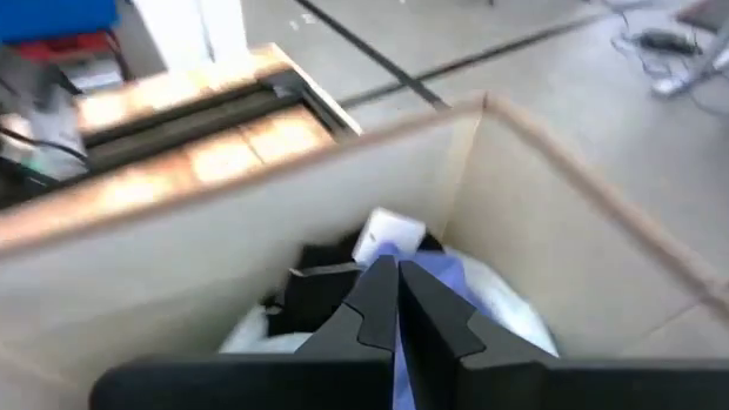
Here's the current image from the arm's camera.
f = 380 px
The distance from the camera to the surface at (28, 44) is 59.2 inches.
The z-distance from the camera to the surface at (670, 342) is 6.4 inches.
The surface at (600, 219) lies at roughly 7.1 inches from the camera.
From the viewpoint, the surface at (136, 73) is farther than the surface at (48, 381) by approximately 66.6 inches.
